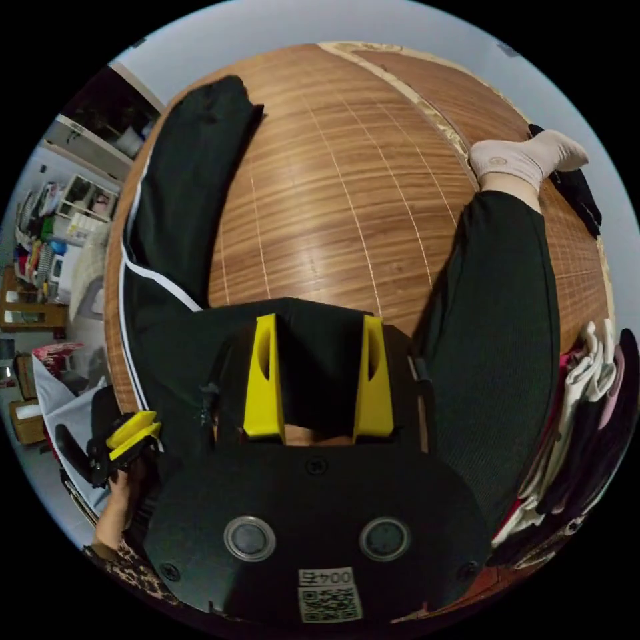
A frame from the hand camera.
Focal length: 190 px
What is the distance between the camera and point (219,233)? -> about 29.1 centimeters
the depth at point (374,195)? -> about 26.0 centimeters
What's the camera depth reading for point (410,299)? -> about 26.0 centimeters
